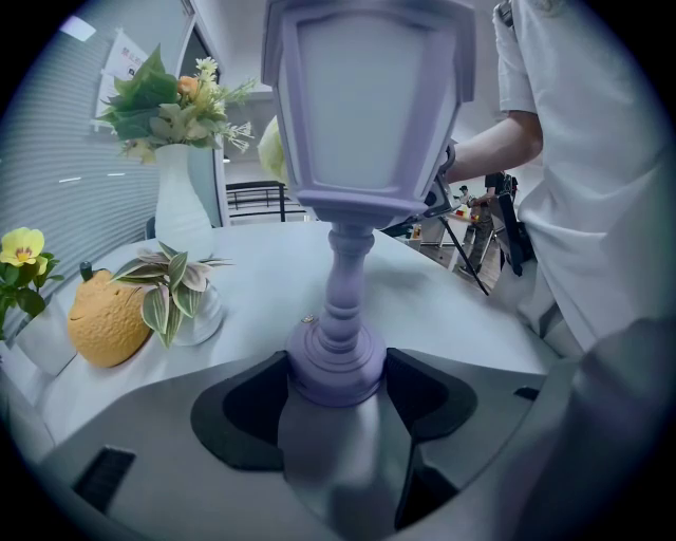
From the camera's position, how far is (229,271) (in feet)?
0.726

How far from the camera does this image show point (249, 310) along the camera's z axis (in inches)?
6.02

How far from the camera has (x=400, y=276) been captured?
235 mm

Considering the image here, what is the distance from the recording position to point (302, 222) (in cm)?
53.6

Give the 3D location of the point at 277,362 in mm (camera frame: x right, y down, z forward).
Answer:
(-31, 47, 72)

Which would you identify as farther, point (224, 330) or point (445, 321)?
point (445, 321)

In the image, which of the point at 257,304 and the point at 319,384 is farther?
the point at 257,304

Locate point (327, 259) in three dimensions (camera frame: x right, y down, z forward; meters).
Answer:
(-0.017, -0.021, 0.275)

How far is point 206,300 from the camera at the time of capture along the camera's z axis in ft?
0.338

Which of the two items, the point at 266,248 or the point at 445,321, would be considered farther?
the point at 266,248

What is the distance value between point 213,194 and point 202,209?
1835mm

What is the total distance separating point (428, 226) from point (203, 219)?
10.954 feet

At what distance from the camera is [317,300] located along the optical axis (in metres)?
0.176

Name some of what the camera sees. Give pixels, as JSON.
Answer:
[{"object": "lilac lamp", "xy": [364, 116]}]

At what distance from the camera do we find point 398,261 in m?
0.284

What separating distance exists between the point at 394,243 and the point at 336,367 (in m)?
0.350

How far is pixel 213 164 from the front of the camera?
129.1cm

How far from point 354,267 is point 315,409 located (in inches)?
3.56
